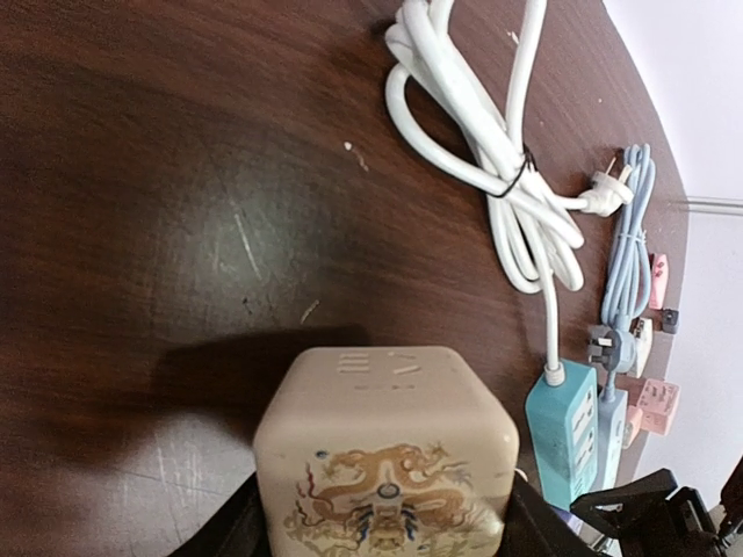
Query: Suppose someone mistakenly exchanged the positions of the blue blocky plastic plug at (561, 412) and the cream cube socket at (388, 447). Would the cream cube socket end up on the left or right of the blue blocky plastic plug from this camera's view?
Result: Right
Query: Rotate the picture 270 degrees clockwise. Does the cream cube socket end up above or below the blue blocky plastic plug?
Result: Below
